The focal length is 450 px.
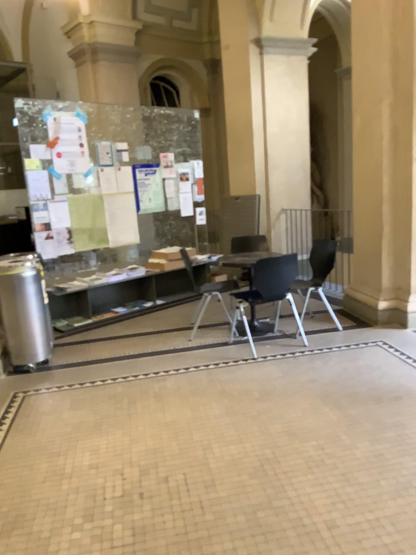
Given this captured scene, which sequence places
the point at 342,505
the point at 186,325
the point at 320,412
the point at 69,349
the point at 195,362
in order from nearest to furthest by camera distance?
1. the point at 342,505
2. the point at 320,412
3. the point at 195,362
4. the point at 69,349
5. the point at 186,325

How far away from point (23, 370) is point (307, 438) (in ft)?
7.93

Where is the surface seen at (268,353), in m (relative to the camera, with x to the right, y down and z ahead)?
(0.50, 0.65, 3.78)

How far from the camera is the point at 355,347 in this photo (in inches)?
149

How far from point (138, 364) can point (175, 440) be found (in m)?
1.25

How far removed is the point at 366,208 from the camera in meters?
4.32

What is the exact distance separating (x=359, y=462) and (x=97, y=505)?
4.21 feet

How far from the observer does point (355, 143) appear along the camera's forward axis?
4.45 m

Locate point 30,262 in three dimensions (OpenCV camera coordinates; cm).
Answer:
(-147, -11, 373)

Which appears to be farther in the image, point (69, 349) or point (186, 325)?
point (186, 325)

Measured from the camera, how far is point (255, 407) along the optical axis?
2.88 m

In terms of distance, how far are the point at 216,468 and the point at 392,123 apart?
329cm

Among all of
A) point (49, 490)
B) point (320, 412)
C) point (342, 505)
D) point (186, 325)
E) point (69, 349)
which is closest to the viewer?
point (342, 505)

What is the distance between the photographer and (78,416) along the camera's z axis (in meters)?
2.92

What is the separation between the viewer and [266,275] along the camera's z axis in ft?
14.1

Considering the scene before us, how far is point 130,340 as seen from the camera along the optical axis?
433 cm

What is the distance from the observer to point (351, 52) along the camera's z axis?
14.2 feet

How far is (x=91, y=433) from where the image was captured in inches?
106

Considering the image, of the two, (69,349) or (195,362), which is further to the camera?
(69,349)

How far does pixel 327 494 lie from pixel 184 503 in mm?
648

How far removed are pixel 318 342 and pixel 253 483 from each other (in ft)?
6.53

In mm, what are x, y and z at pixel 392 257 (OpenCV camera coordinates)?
(1708, -166, 4207)
